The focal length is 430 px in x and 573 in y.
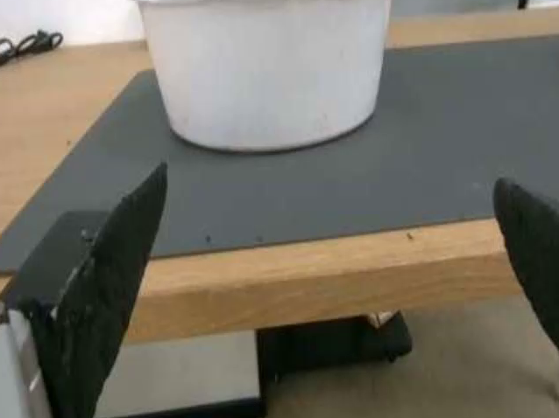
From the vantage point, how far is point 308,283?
0.720 ft

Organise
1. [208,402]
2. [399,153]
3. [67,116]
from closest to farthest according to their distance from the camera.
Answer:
[399,153] < [67,116] < [208,402]

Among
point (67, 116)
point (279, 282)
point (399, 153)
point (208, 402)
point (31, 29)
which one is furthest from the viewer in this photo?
point (208, 402)

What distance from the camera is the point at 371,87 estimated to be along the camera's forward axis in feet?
1.156

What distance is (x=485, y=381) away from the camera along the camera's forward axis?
1177mm

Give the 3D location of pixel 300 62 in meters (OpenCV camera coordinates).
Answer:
(0.015, -0.079, 0.301)

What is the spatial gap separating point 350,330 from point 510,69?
3.050ft

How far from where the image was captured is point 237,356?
43.16 inches

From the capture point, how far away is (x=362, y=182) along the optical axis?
0.286m

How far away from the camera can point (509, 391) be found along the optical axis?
45.20 inches

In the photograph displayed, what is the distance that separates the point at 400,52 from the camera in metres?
0.561

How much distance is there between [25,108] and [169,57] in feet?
0.888

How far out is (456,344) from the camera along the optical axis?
50.73 inches

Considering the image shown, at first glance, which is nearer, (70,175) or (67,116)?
(70,175)

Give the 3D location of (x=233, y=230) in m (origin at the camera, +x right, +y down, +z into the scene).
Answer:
(-0.027, 0.009, 0.252)

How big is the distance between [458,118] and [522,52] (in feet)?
0.802

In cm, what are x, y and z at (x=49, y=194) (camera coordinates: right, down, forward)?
(-16.0, -0.8, 30.3)

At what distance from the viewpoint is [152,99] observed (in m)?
0.479

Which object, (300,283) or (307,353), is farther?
(307,353)

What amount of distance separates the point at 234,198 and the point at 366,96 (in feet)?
0.456

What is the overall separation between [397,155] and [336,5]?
9.2 centimetres

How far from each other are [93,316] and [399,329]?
1280mm

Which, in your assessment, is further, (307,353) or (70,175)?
(307,353)
